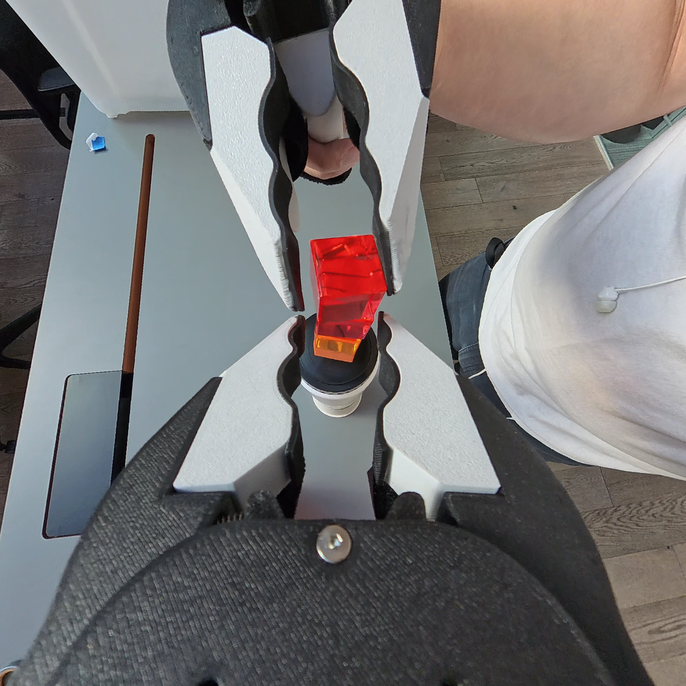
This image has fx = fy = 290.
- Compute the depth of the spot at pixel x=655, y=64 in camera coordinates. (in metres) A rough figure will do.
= 0.23
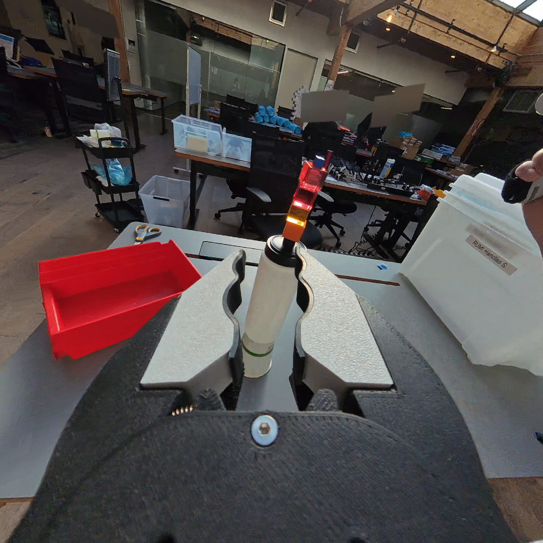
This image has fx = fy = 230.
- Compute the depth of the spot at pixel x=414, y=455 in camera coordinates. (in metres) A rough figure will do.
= 0.05
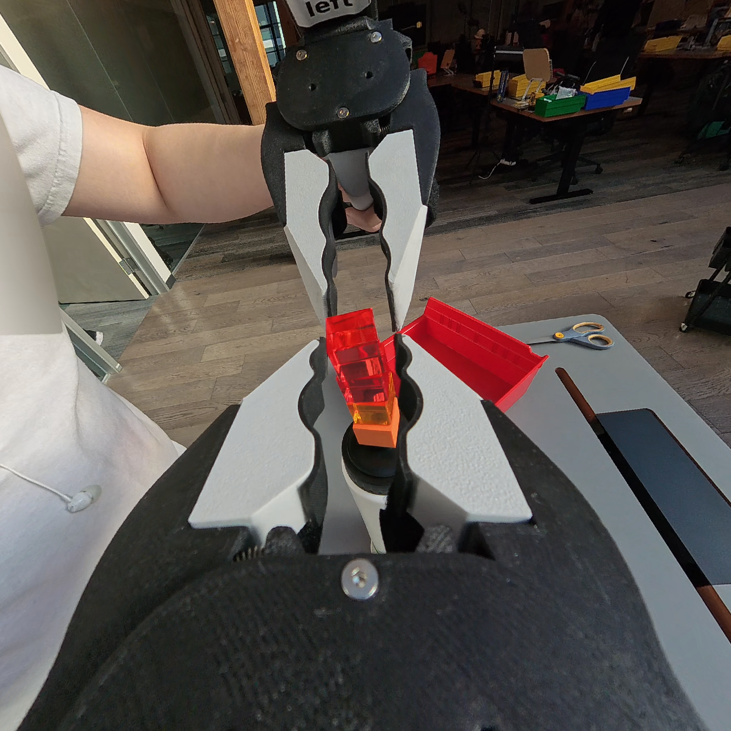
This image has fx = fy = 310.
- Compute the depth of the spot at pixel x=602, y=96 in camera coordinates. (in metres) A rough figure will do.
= 2.29
